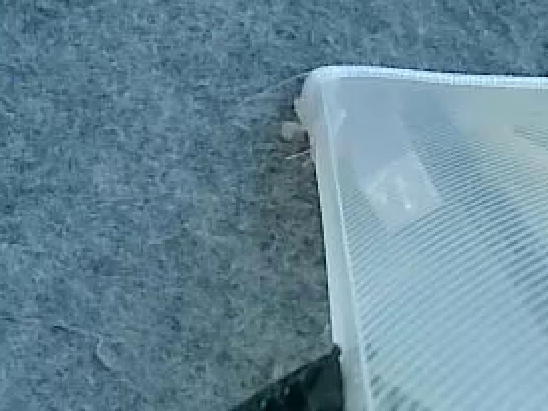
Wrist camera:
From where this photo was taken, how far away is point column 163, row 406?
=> 26.4 cm
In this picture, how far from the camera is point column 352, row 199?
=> 21.5 cm
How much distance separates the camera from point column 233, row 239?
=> 26.8 cm
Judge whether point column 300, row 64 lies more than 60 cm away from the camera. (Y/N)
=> N
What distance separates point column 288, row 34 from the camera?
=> 27.4 cm
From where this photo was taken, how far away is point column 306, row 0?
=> 27.5 cm
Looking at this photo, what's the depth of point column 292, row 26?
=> 27.4 cm
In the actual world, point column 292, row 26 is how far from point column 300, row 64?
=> 1.2 cm
